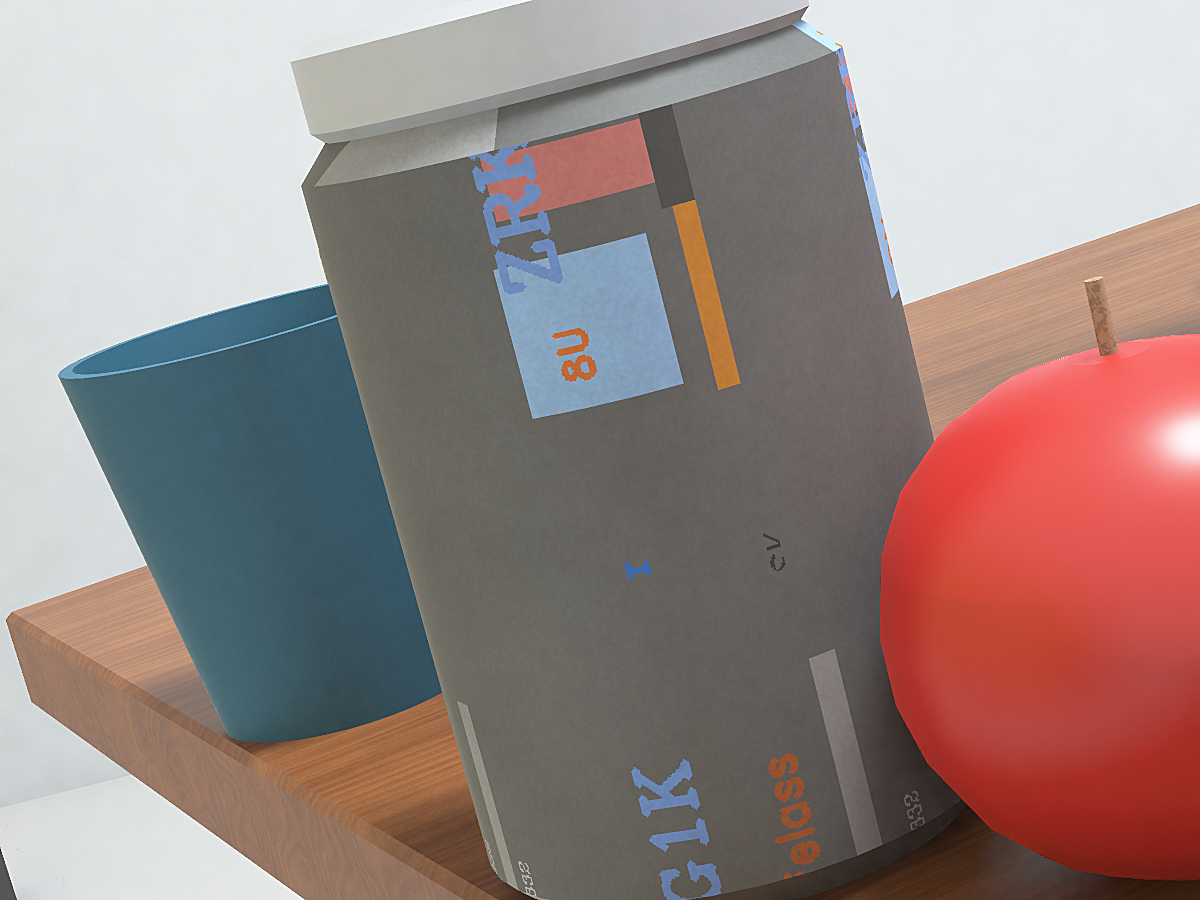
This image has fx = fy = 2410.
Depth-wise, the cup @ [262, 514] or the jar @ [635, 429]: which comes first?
jar
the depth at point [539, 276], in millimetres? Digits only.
329
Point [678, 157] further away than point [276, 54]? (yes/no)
No
